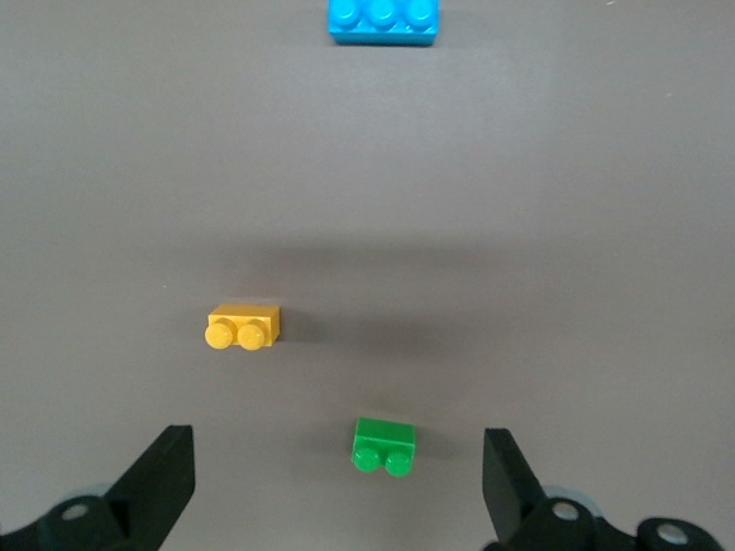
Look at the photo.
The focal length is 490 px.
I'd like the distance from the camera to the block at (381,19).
about 40.5 cm
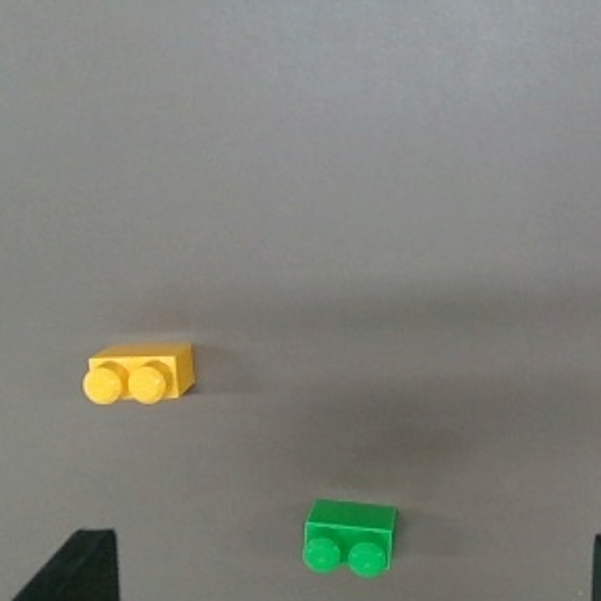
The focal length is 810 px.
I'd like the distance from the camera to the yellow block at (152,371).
about 54.8 cm
